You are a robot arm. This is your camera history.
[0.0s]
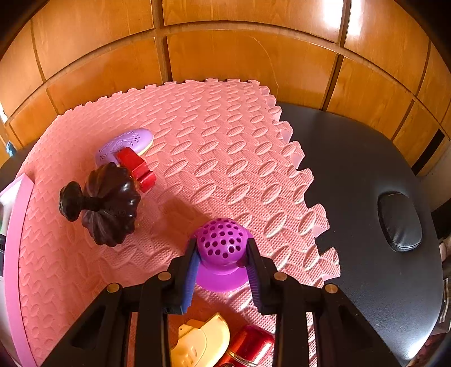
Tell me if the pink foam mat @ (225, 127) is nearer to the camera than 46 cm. yes
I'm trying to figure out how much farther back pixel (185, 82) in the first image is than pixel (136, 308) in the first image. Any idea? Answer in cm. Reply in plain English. The distance from the camera to pixel (185, 82) in the first image exceeds that to pixel (136, 308) in the first image by 24.6 cm.
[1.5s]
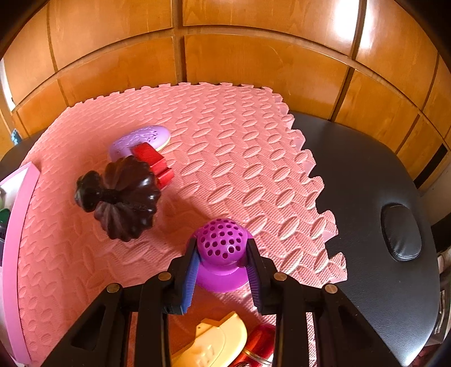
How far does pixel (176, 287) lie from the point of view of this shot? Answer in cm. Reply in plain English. Pixel (176, 287) lies at roughly 7.2 cm from the camera.
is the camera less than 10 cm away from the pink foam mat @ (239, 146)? no
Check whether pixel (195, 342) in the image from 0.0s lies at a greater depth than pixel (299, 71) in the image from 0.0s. no
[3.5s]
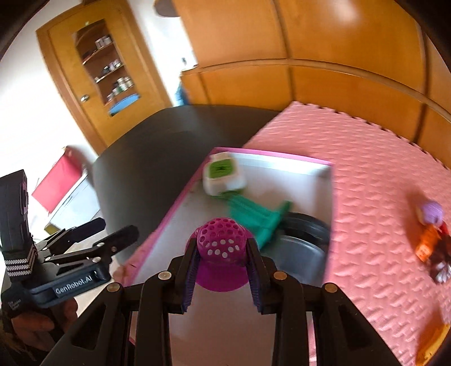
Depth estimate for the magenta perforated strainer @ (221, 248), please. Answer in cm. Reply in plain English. The image puts the magenta perforated strainer @ (221, 248) at a depth of 10.6 cm.
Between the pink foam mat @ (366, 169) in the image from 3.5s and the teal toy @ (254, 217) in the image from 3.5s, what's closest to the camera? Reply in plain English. Weighing the pink foam mat @ (366, 169) in the image from 3.5s against the teal toy @ (254, 217) in the image from 3.5s for camera distance, the nearer is the teal toy.
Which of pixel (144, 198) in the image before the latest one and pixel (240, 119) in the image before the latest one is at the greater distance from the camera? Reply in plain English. Out of pixel (144, 198) in the image before the latest one and pixel (240, 119) in the image before the latest one, the one further from the camera is pixel (240, 119) in the image before the latest one.
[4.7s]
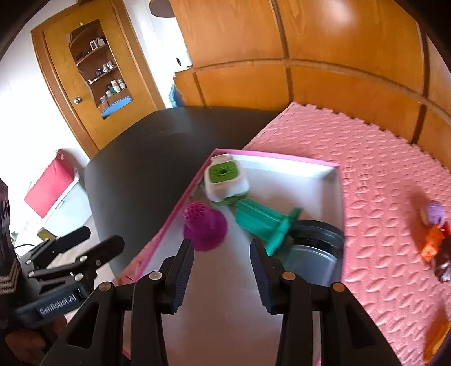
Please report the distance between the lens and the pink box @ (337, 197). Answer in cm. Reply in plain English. Relative to the camera, the pink box @ (337, 197) sits at a depth of 18.1 cm.
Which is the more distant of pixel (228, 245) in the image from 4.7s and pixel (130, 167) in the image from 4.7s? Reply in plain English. Of pixel (228, 245) in the image from 4.7s and pixel (130, 167) in the image from 4.7s, the camera is farther from pixel (130, 167) in the image from 4.7s.
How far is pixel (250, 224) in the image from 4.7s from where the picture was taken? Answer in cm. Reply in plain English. Pixel (250, 224) in the image from 4.7s is at a depth of 17.3 cm.
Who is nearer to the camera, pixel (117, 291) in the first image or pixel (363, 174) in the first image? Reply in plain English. In the comparison between pixel (117, 291) in the first image and pixel (363, 174) in the first image, the closer to the camera is pixel (117, 291) in the first image.
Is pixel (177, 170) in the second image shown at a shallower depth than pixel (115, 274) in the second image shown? no
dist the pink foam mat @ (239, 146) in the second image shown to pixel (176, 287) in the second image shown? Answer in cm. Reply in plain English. In the real scene, the pink foam mat @ (239, 146) in the second image shown and pixel (176, 287) in the second image shown are separated by 17.0 cm, point to point.
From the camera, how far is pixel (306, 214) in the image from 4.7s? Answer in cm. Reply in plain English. The range from the camera to pixel (306, 214) in the image from 4.7s is 19.1 cm.
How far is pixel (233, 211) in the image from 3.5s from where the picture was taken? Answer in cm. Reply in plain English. The scene depth at pixel (233, 211) in the image from 3.5s is 19.4 cm.
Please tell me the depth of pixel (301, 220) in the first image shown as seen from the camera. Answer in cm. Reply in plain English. Measured from the camera, pixel (301, 220) in the first image shown is 14.6 cm away.
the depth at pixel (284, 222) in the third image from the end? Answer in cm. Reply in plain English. Pixel (284, 222) in the third image from the end appears at a camera distance of 14.8 cm.
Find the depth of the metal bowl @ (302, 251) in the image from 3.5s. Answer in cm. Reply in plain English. Looking through the camera, the metal bowl @ (302, 251) in the image from 3.5s is about 13.2 cm away.
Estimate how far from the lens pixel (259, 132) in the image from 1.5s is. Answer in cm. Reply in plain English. The range from the camera to pixel (259, 132) in the image from 1.5s is 22.1 cm.
